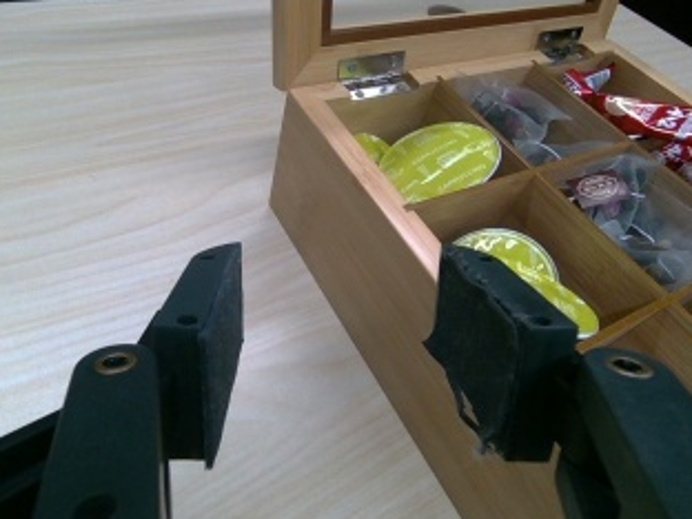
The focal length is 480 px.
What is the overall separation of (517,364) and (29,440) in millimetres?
72

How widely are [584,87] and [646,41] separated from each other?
33.6 centimetres

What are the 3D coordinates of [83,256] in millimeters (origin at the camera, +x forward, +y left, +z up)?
(220, 126, 2)

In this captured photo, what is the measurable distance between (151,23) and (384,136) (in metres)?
0.232

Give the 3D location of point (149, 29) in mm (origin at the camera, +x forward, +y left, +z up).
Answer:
(349, 148, 173)

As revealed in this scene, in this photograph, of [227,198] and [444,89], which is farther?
[227,198]

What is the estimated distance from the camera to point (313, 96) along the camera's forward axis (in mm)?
211

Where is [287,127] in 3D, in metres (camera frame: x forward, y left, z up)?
(0.223, 0.028, 0.062)

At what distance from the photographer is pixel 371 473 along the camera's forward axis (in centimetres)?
19.2

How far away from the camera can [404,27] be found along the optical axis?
0.232 metres

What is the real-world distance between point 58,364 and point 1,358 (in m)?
0.023

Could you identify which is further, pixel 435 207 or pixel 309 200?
pixel 309 200

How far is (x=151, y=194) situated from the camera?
0.253 m

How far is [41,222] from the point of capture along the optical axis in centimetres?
22.5

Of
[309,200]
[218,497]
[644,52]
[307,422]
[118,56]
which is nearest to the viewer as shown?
[218,497]

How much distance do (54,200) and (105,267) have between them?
0.053m

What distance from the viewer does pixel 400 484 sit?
0.192 metres

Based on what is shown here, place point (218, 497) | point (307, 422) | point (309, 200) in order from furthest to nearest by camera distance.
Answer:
point (309, 200)
point (307, 422)
point (218, 497)

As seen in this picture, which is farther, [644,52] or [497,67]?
[644,52]

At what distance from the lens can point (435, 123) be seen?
0.816 feet

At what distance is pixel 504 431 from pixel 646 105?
227mm

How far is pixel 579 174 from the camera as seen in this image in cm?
23.0

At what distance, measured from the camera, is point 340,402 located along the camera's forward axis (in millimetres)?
207
